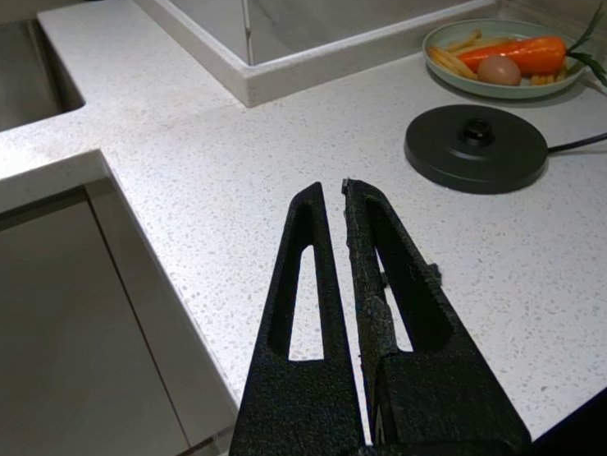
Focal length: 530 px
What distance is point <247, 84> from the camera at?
596 millimetres.
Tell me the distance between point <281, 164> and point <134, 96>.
238 millimetres.
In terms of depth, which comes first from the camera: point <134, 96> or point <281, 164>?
Point <281, 164>.
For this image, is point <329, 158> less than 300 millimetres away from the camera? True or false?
False.
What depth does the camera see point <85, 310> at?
705 millimetres.
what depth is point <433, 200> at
480 millimetres.
